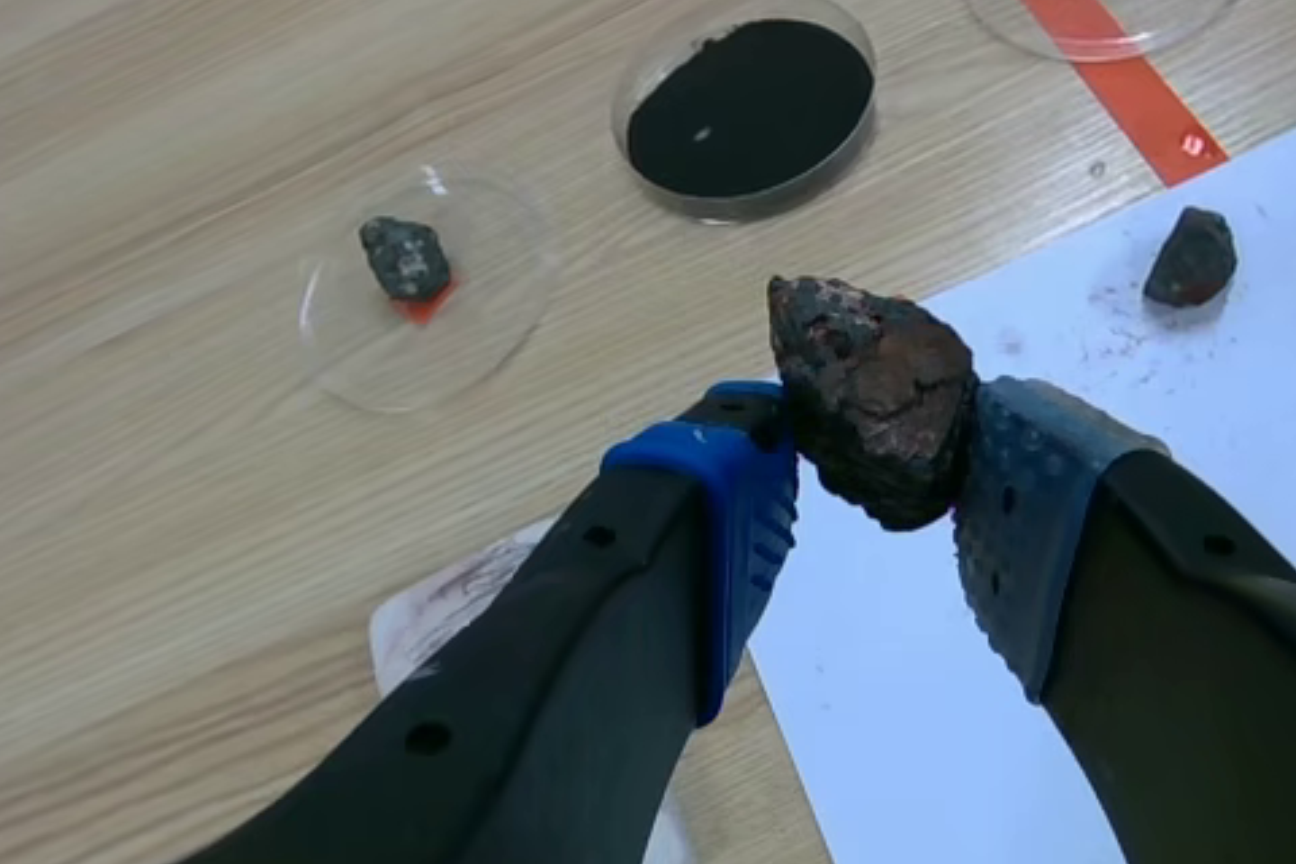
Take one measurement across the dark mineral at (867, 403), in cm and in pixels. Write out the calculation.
Real size ≈ 2.3 cm
Edge pixels: (789, 403), (973, 403)
Apparent size = 973 − 789 = 184 px
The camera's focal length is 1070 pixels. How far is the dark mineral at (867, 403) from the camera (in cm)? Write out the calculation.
Depth = focal length × real size / apparent size = 1070 × 2.3 / 184 = 13.4 cm
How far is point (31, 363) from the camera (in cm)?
38.0
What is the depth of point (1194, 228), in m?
0.279
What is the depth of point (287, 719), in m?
0.296
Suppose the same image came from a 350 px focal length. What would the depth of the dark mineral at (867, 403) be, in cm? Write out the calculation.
Depth = focal length × real size / apparent size = 350 × 2.3 / 184 = 4.4 cm
